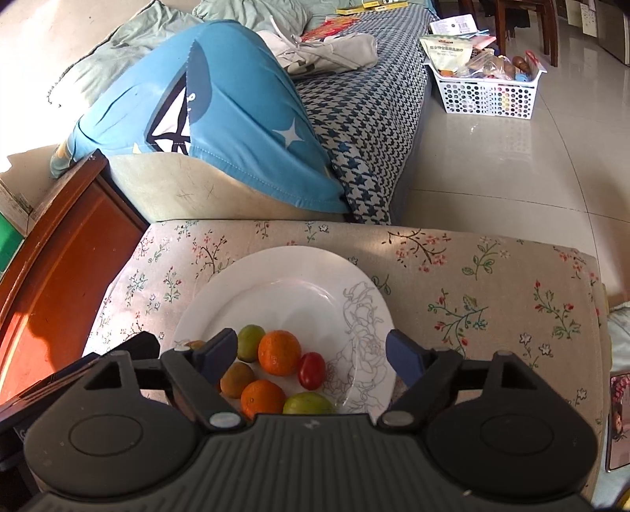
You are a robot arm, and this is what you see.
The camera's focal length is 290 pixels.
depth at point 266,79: 196 millimeters
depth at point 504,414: 50 millimeters
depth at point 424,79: 777 millimeters
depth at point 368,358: 187 millimeters
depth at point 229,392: 197 millimeters
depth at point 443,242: 224 millimeters
